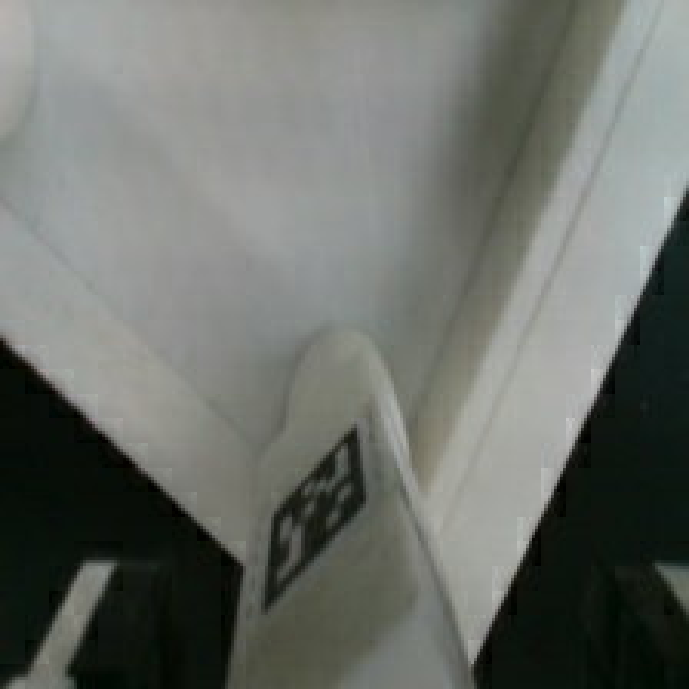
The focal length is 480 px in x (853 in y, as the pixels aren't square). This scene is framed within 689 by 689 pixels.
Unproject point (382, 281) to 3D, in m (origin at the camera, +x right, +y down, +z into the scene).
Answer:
(0.010, -0.010, 0.146)

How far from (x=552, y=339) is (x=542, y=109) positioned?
1.55 inches

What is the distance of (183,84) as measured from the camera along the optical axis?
0.135 m

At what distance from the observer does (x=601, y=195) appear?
4.67 inches

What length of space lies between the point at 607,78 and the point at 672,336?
66mm

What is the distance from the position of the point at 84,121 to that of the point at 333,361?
78 millimetres

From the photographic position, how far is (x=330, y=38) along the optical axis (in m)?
0.135

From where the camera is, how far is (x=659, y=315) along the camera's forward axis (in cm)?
15.4

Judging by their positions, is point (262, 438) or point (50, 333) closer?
point (50, 333)

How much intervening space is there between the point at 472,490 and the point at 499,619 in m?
0.052

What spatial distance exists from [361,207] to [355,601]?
0.085 metres

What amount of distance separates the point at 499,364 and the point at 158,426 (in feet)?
0.294

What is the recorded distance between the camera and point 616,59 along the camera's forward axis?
11.6 cm

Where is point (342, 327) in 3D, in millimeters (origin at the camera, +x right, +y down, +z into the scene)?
(-2, -2, 147)

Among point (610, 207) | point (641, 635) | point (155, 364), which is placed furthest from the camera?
point (155, 364)

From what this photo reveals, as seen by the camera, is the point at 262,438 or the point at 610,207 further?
the point at 262,438

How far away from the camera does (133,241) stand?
0.140m

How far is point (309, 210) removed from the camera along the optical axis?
0.465ft

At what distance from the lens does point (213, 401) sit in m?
0.149

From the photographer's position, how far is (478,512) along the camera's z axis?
5.06 inches

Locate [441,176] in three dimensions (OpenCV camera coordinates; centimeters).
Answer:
(2.7, -2.7, 14.2)

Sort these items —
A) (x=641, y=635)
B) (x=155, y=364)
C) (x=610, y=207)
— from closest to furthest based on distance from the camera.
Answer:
(x=641, y=635) < (x=610, y=207) < (x=155, y=364)

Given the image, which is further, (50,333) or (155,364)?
(155,364)
